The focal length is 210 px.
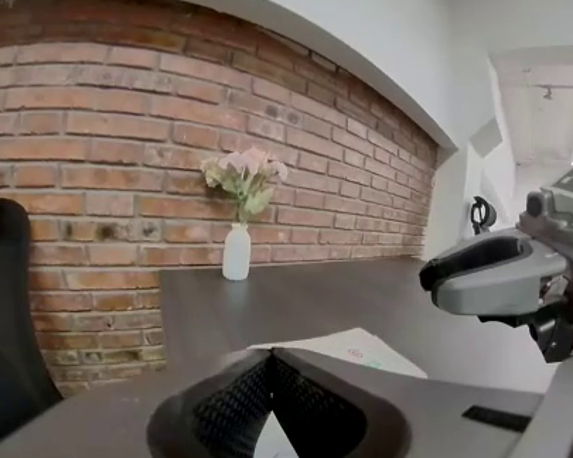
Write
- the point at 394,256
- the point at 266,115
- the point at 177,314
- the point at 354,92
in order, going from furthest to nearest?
the point at 394,256 → the point at 354,92 → the point at 266,115 → the point at 177,314

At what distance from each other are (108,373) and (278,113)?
893 millimetres

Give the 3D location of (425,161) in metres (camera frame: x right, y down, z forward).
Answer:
(0.790, -0.386, 1.088)

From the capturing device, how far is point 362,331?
1.086 feet

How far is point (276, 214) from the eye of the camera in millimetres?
625

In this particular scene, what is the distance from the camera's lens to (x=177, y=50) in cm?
39.8

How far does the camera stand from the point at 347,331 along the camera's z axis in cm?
32.5

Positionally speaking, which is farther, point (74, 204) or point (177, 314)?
point (74, 204)

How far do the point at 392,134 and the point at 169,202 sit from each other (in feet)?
3.080

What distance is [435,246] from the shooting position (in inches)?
45.52

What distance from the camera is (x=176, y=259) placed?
485 millimetres

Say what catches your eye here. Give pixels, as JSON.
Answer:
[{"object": "pack", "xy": [367, 348]}]

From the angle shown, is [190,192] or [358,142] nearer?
[190,192]

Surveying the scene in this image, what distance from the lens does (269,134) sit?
0.572 metres

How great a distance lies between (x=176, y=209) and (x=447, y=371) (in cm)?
60.8

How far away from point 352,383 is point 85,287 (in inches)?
23.16

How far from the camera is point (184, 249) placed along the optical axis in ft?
1.622

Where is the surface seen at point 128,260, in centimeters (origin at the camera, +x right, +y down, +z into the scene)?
(-37.1, 7.2, 42.1)
